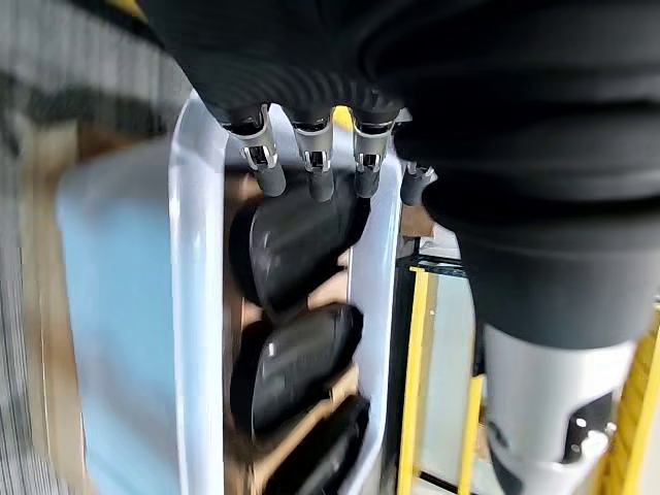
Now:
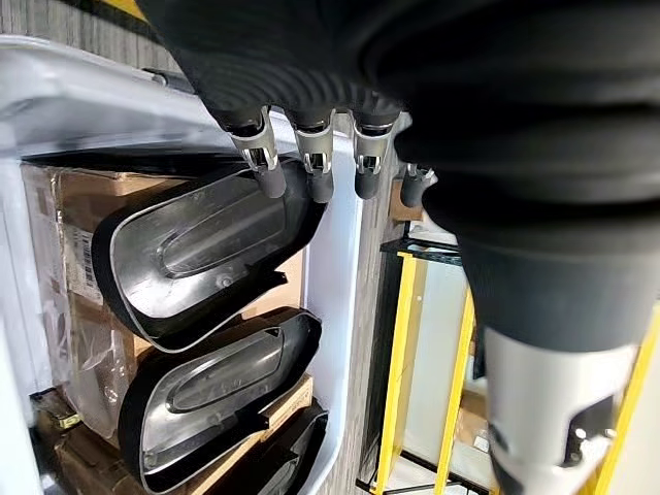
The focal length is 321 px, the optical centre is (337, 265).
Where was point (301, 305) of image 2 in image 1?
[346, 302]
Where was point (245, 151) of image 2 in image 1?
on the gripper
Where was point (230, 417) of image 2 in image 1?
[301, 395]
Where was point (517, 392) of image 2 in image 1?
on the gripper
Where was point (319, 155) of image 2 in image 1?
on the gripper
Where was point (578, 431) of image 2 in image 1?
on the gripper
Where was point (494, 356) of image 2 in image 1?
on the gripper
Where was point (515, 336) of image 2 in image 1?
on the gripper
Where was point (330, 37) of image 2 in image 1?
on the gripper
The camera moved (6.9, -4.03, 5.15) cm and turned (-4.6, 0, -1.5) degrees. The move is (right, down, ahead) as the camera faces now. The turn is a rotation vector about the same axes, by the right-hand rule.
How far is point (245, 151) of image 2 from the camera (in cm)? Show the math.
In image 1: it moves with the camera, so can't triangulate
Depth by eye ≈ 13.9 cm
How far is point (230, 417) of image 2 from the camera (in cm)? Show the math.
In image 1: (301, 395)
Lens distortion: small
Without the rotation = (301, 395) rotated by (4.6, 0, 1.5) degrees = (299, 365)
Shift in x = 299 - 230 = 69 px
Pixels from centre = 299 - 337 = -38 px
Depth = (focal length * move right - pixels from centre * move ahead) / shift = (321 * 6.9 - (-38) * 5.15) / 69 = (2214.9 - (-195.7)) / 69 = 2410.6 / 69 = 34.9 cm
